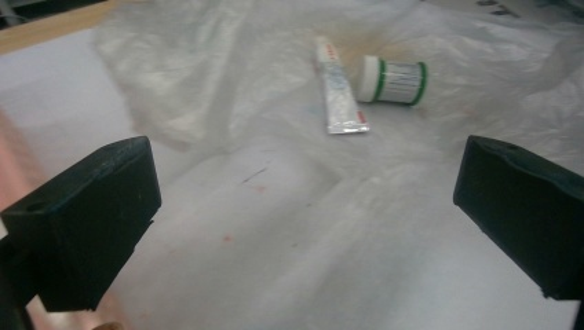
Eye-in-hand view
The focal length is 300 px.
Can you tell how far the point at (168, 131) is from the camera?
Roughly 9.7 in.
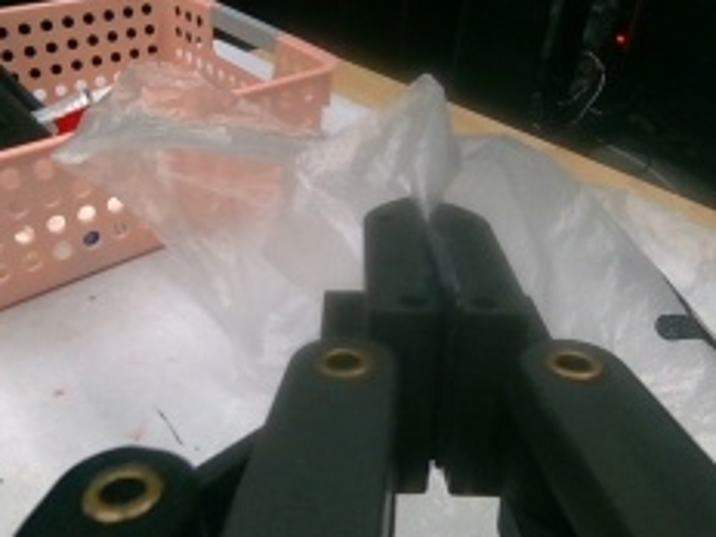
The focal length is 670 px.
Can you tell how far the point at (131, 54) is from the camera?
Roughly 20.0 in.
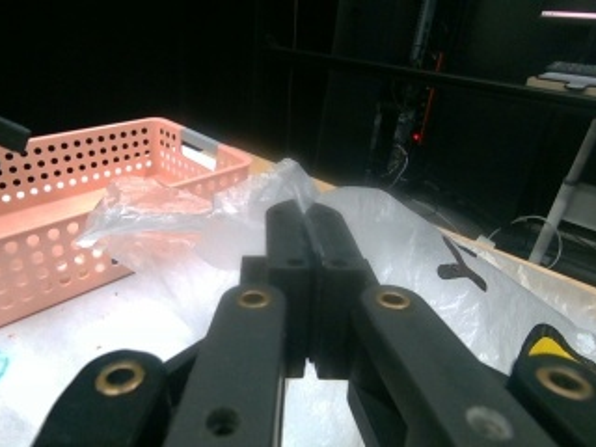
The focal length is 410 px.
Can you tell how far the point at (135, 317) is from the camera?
Roughly 12.7 in.
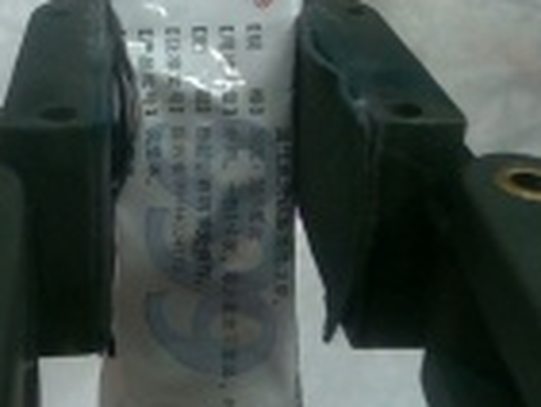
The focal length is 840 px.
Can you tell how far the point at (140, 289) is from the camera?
Roughly 4.0 in.
